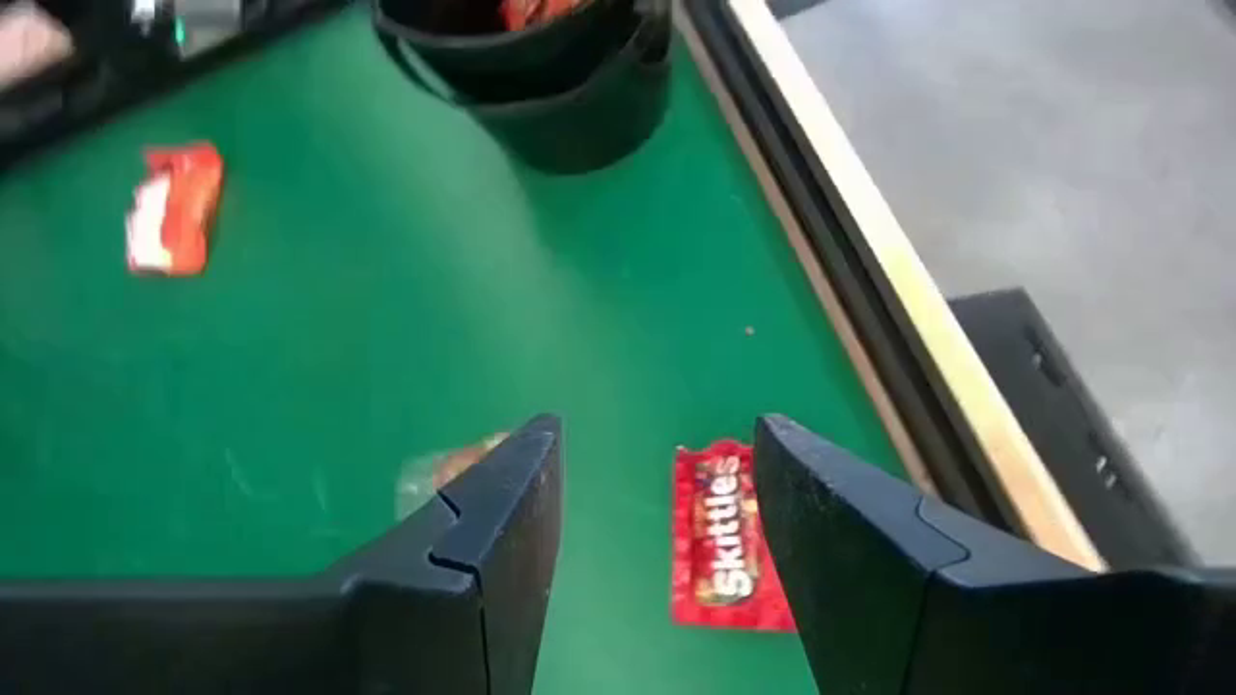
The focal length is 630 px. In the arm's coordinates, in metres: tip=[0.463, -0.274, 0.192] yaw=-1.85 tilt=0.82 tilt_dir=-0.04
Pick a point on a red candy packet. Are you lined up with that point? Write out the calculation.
Red candy packet: pixel (727, 595)
Where the gripper would land if lowered vertically: (739, 555)
Error right in the image ~ -0.007 m
Error up in the image ~ -0.016 m
Image right, in the arm's axes = (cos(yaw), sin(yaw)) = (cos(-1.85), sin(-1.85)) = (-0.276, -0.961)
Image up, in the arm's axes = (-sin(yaw), cos(yaw)) = (0.961, -0.276)
Move = error right * image right + error up * image up = -0.007 * (-0.276, -0.961) + (-0.016) * (0.961, -0.276) = (-0.013, 0.011) m
Target = tip + move = (0.463, -0.274) + (-0.013, 0.011) = (0.450, -0.263) m
Length of the move = sqrt((-0.013)**2 + 0.011**2) = 0.017 m
Lined up (within 0.02 m)? 0.017 < 0.02, so yes
